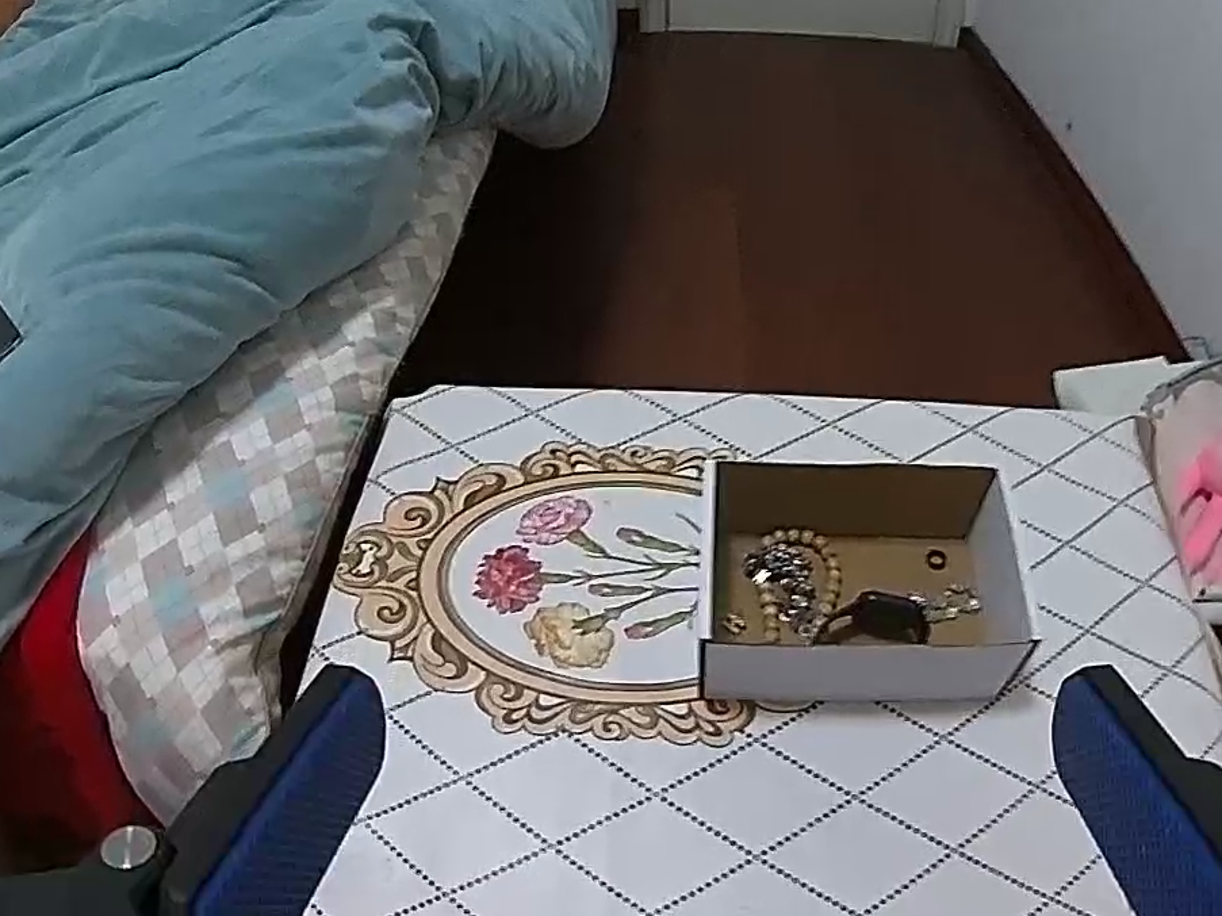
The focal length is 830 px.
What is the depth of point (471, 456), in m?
0.563
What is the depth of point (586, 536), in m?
0.523
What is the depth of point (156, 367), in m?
0.451
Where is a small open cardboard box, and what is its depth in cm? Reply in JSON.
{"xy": [861, 662], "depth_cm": 41.3}
